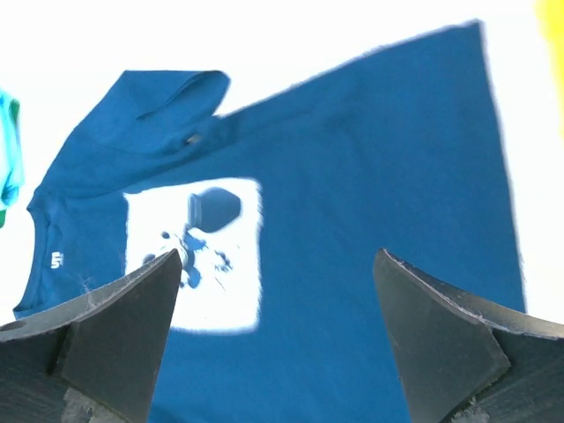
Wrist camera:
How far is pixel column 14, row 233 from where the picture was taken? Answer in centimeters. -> 52.2cm
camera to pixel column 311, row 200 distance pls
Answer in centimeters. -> 38.9cm
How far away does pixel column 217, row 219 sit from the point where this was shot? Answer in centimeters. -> 42.2cm
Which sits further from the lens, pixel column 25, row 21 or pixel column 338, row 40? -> pixel column 25, row 21
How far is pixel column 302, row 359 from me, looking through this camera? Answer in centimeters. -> 36.5cm
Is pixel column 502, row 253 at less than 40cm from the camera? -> yes
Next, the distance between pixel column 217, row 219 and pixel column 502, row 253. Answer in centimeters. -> 30.6cm
